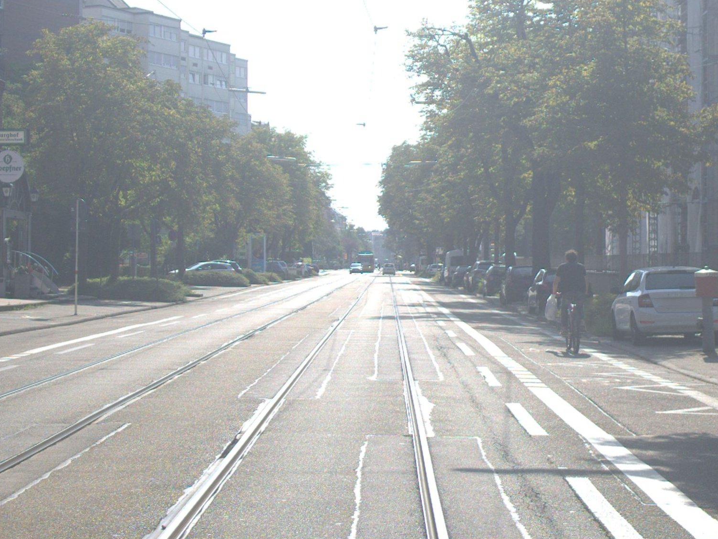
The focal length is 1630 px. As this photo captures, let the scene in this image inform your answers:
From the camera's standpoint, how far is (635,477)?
11552 millimetres

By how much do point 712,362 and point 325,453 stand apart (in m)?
14.1

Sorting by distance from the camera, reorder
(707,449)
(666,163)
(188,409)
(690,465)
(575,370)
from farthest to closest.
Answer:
(666,163), (575,370), (188,409), (707,449), (690,465)

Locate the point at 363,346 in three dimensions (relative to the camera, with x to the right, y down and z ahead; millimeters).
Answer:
(85, 1316, 27977)

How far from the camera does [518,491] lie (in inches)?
427

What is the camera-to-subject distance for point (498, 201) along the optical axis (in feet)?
261

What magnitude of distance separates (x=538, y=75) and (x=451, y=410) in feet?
101

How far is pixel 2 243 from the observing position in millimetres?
53415

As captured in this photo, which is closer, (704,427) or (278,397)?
(704,427)

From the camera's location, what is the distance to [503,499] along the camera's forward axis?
10545 mm

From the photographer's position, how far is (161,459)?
12307 mm

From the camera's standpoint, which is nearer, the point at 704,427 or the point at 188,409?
the point at 704,427

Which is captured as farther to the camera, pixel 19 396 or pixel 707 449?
pixel 19 396

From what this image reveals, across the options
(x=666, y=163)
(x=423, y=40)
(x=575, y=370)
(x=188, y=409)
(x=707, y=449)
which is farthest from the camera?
(x=423, y=40)

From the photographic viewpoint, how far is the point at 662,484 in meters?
11.2

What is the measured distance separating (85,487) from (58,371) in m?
10.8

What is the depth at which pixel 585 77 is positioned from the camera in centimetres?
3710

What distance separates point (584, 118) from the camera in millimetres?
37385

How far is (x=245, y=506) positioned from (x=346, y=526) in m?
0.92

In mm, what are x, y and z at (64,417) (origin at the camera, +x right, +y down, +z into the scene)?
(-2807, 1401, 15642)

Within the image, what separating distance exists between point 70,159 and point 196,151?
17.0 feet

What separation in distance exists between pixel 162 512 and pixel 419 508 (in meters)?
1.55

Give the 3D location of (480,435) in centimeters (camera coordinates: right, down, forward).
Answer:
(106, 143, 1418)
